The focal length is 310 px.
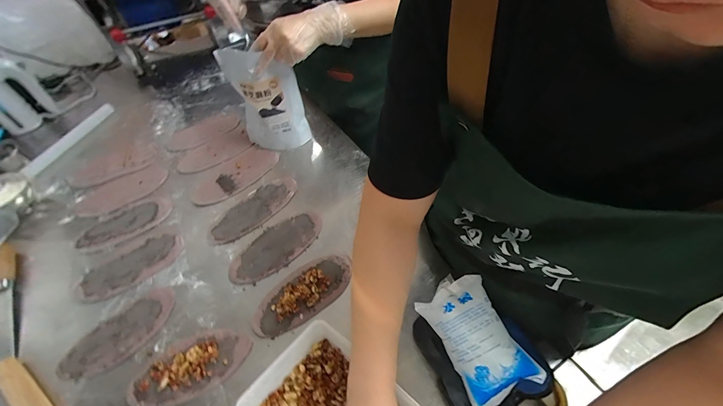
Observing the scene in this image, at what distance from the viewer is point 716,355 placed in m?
0.25

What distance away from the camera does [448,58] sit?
22.7 centimetres

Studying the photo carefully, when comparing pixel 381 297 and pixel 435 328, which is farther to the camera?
pixel 435 328

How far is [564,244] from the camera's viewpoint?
9.82 inches

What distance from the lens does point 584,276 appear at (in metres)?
0.27

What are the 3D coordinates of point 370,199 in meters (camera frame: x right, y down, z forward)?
(0.010, -0.004, 0.345)

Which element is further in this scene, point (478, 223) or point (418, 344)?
point (418, 344)

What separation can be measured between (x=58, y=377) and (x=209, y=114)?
661 millimetres

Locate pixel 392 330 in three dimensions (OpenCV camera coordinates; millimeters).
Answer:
(36, 145, 352)

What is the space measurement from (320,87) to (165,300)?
62.3 centimetres

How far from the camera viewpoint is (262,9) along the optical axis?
1.25 meters

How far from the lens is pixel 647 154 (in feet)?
0.59

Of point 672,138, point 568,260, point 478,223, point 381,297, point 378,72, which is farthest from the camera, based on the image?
point 378,72

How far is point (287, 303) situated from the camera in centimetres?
51.0

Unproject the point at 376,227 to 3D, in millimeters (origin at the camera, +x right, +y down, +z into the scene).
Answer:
(17, 27, 343)

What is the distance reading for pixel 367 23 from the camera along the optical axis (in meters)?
0.60

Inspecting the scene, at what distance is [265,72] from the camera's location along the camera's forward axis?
60.8 cm

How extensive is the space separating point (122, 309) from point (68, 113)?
28.61 inches

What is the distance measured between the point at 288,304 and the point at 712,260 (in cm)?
48.2

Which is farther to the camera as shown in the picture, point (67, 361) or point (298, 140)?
point (298, 140)

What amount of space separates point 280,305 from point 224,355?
10.5 centimetres

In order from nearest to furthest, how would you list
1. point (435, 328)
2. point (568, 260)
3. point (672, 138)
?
point (672, 138), point (568, 260), point (435, 328)

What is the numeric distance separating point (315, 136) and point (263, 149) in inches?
5.30
